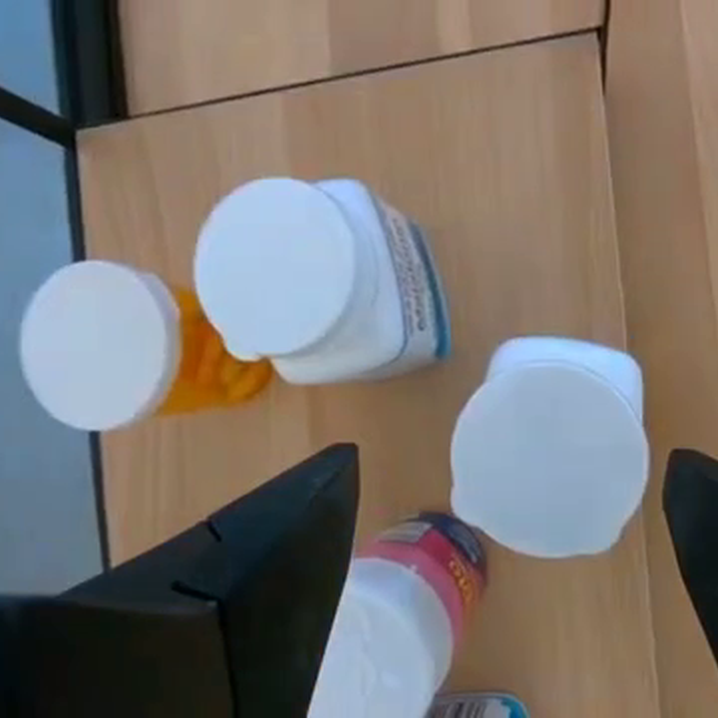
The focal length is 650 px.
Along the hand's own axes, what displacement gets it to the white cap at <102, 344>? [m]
It's 0.104 meters left, 0.002 meters up and 0.065 meters forward.
